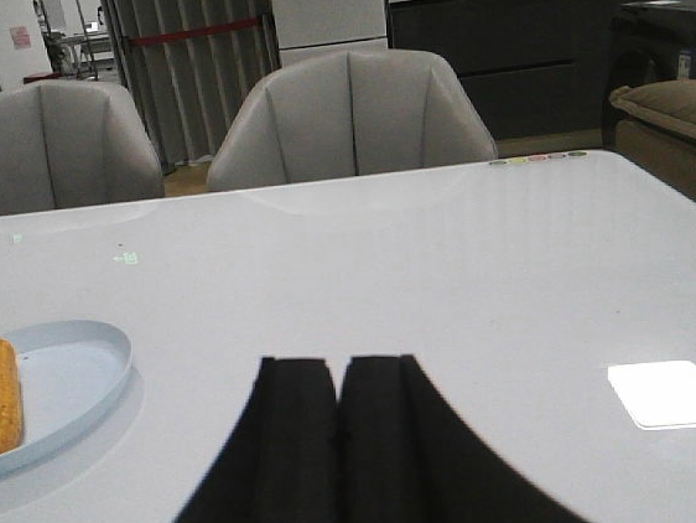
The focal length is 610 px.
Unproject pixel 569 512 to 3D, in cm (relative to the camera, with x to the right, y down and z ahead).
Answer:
(2.6, 2.9, 7.4)

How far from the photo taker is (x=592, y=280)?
1.818 feet

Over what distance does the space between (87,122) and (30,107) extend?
128 mm

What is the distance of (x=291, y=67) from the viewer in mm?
1065

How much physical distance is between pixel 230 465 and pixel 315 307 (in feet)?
1.565

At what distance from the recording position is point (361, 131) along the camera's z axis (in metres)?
1.053

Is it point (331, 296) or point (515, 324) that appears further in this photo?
point (331, 296)

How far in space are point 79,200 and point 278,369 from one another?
120.5 centimetres

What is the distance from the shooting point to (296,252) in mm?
683

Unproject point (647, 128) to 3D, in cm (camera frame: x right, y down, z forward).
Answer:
(71.8, -32.1, 149.0)

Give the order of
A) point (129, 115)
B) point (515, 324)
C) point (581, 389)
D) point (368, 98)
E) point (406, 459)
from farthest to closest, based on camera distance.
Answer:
point (129, 115) → point (368, 98) → point (515, 324) → point (581, 389) → point (406, 459)

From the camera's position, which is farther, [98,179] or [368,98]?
[98,179]

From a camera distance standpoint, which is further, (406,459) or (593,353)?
(593,353)

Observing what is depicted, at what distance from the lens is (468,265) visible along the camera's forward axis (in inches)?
23.85

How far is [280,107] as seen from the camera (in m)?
1.041

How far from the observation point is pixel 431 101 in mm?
991

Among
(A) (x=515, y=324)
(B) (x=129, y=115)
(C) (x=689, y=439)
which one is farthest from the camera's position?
(B) (x=129, y=115)

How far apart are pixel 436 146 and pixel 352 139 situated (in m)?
0.154

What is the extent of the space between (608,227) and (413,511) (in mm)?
634

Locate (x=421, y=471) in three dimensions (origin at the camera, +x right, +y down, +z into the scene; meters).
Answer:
(0.010, 0.029, 0.085)

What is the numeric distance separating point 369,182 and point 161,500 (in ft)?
1.941

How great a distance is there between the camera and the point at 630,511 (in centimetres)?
33.1

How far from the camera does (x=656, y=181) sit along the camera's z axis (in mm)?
758
